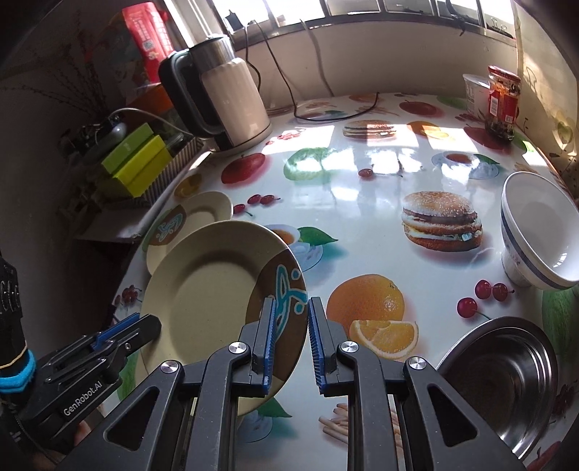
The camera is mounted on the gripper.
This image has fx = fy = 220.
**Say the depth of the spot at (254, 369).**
71 millimetres.

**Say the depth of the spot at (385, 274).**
179 millimetres.

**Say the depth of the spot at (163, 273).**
168 millimetres.

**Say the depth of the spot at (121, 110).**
345 millimetres.

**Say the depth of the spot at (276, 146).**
363 millimetres.

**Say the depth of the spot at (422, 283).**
162 millimetres.

